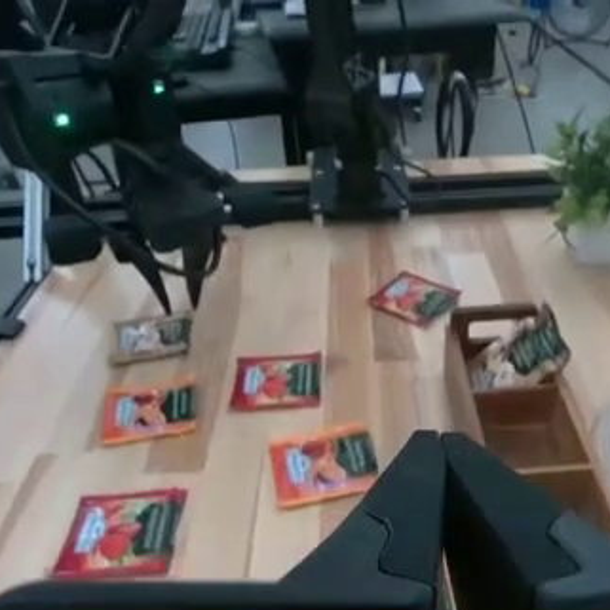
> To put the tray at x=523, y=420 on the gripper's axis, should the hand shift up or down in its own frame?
down
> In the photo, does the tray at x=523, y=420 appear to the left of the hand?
no
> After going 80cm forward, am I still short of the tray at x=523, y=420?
no
